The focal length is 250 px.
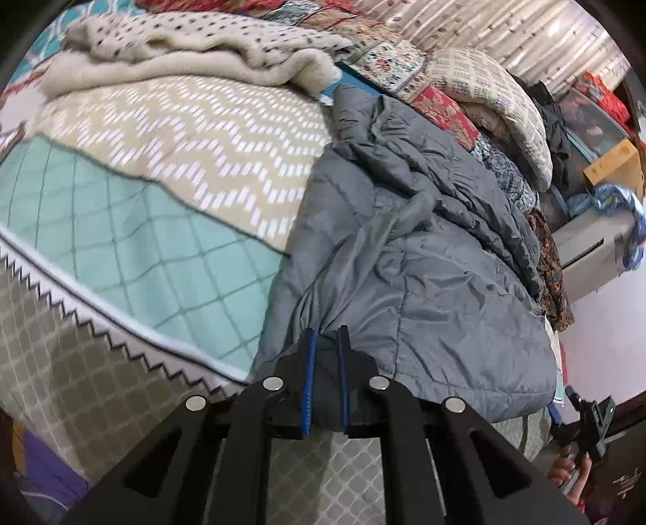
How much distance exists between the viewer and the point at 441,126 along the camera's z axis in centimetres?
55.7

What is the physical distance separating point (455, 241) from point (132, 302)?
0.27 m

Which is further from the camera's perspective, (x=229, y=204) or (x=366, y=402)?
(x=229, y=204)

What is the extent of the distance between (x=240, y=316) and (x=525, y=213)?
0.79 meters

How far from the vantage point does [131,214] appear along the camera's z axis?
10.8 centimetres

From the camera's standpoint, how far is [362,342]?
128 millimetres

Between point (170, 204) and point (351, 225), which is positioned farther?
point (351, 225)

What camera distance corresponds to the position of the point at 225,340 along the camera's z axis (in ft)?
0.37

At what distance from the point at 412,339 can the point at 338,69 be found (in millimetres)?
346

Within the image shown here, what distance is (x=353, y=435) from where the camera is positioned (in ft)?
0.21

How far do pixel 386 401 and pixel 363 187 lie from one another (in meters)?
0.18

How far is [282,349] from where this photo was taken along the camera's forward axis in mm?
124

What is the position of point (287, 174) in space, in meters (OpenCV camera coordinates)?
(-0.030, -0.082, 0.195)

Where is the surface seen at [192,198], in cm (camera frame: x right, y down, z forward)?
(-8.2, -4.7, 13.5)

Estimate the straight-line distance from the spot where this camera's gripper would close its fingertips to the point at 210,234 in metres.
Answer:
0.09

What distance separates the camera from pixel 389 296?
14.4 cm

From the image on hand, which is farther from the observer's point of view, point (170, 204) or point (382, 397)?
point (170, 204)

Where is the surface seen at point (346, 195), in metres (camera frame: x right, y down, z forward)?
(0.018, -0.061, 0.189)

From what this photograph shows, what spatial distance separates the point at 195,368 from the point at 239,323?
0.111 feet

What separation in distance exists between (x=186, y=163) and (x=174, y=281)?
0.289ft

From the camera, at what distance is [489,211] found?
0.27 metres

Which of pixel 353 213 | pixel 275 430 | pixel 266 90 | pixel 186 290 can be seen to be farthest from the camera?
pixel 266 90

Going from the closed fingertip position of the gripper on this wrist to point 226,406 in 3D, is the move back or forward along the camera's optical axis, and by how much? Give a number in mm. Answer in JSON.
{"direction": "back", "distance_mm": 60}

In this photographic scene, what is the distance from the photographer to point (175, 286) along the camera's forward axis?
11.0 cm

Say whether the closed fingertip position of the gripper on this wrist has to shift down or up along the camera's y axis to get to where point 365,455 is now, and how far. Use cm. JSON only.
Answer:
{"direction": "down", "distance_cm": 7.3}

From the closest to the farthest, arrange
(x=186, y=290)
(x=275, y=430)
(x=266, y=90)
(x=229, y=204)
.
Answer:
1. (x=275, y=430)
2. (x=186, y=290)
3. (x=229, y=204)
4. (x=266, y=90)

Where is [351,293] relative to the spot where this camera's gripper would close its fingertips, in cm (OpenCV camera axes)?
(1.6, -2.3, 0.4)
